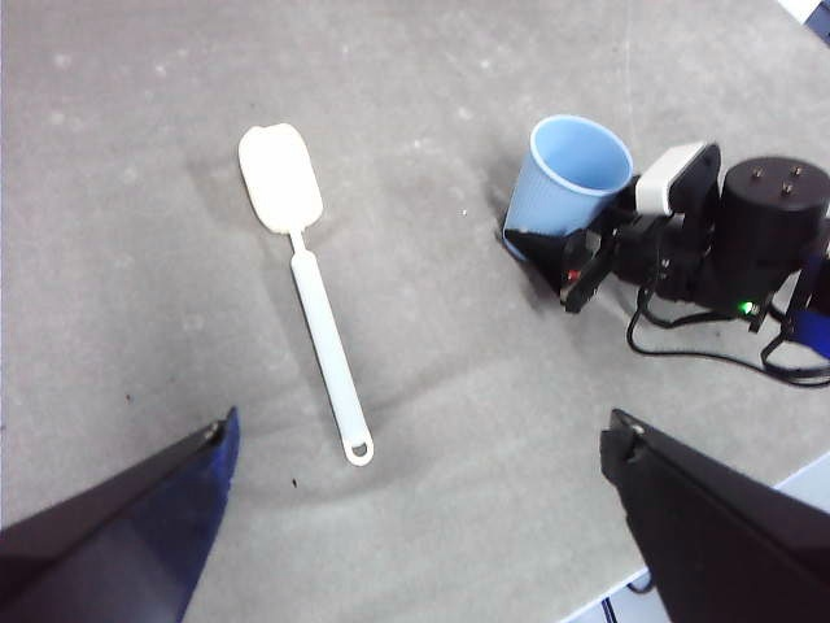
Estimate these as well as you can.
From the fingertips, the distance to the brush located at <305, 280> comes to 0.325 meters.
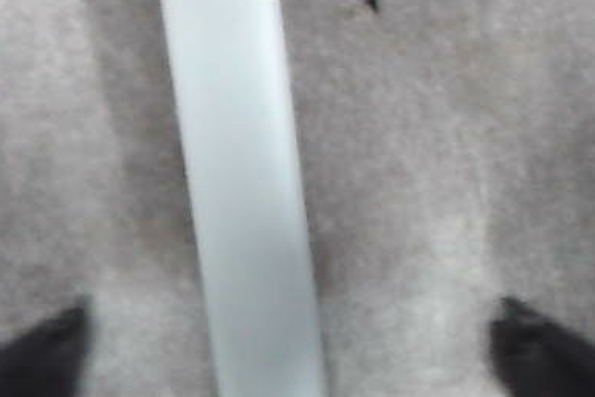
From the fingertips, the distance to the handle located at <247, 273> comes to 0.020 meters.
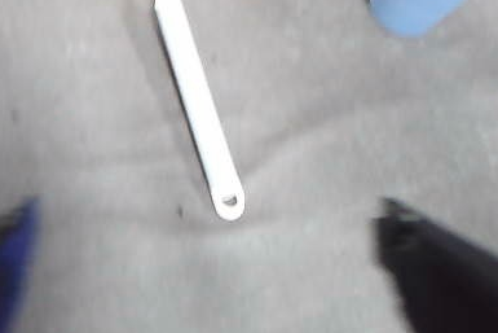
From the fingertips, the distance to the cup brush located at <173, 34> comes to 0.292 meters.
